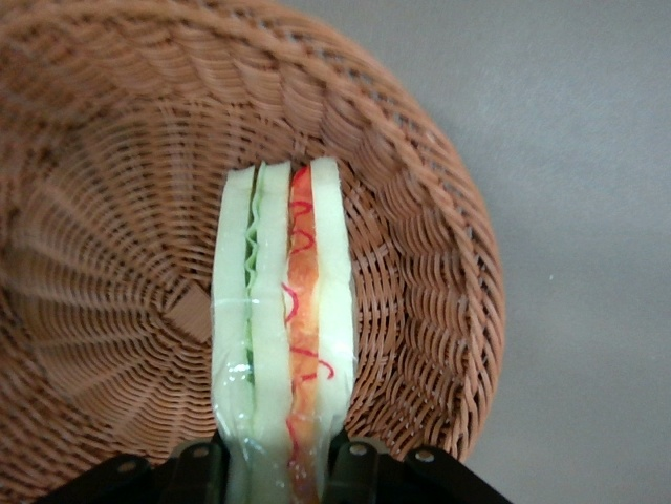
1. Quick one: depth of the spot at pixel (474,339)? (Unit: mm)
172 millimeters.
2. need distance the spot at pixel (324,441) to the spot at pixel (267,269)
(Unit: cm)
5.6 centimeters.
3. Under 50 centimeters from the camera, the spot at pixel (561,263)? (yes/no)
Yes.
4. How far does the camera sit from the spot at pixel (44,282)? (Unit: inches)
8.4 inches.
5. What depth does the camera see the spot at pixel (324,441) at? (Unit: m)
0.121 meters.
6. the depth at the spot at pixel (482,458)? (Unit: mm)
249 millimeters.
